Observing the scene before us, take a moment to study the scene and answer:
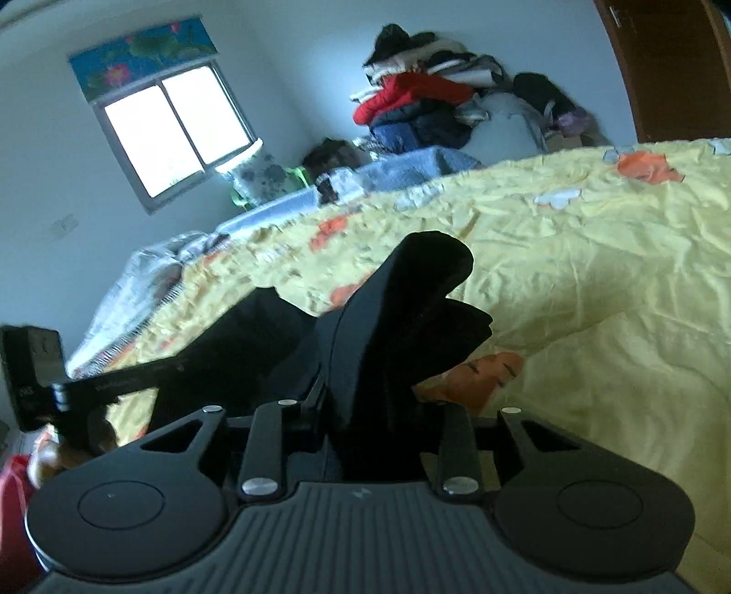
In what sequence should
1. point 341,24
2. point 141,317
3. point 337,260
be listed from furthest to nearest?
point 341,24 → point 141,317 → point 337,260

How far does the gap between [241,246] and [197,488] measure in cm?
92.2

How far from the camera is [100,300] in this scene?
1739 mm

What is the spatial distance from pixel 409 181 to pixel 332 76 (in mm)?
2117

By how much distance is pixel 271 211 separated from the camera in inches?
54.60

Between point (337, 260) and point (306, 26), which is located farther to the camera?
point (306, 26)

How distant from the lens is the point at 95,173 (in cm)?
168.0

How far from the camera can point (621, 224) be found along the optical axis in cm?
26.0

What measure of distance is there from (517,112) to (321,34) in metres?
1.75

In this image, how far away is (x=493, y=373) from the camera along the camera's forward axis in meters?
0.21

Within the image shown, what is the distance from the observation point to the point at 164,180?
6.765 ft

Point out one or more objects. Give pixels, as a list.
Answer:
- pants [402,311]
- window [174,128]

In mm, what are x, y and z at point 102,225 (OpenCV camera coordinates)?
(-1734, -542, 1750)

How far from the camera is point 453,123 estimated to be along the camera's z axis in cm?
157.6

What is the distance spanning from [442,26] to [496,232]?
7.310ft

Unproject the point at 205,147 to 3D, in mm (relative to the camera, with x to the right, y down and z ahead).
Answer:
(-1226, -1243, 2265)

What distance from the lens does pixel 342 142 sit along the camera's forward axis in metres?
2.71

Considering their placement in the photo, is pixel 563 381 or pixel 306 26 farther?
pixel 306 26
